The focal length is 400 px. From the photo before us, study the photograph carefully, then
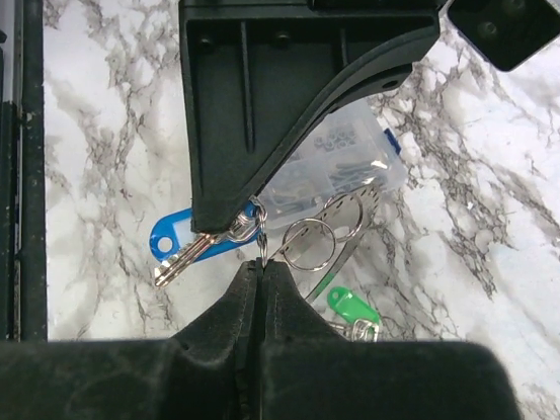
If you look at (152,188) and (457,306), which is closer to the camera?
(457,306)

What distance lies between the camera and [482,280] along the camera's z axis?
350mm

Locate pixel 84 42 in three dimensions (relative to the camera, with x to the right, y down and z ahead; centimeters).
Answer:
(-23.3, -20.0, 47.6)

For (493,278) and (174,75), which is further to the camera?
(174,75)

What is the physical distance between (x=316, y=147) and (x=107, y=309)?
0.772 ft

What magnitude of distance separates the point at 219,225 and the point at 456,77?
410 mm

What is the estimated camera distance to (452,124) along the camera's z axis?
0.426 m

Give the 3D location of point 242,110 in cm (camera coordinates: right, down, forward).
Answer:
(-1.5, -3.9, 15.7)

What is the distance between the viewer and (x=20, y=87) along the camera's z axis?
453 mm

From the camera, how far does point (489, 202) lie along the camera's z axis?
1.263 feet

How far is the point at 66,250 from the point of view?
0.361 m

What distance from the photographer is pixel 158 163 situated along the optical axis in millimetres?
402

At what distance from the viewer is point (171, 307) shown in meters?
0.339

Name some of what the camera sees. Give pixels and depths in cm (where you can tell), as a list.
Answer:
- green-headed key (346, 303): 33.9 cm
- blue-headed key (174, 240): 16.1 cm
- keyring (311, 245)

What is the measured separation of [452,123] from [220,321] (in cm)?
41.1

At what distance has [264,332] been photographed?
0.081 m

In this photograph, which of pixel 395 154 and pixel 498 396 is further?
pixel 395 154

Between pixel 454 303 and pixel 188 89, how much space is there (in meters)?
0.295
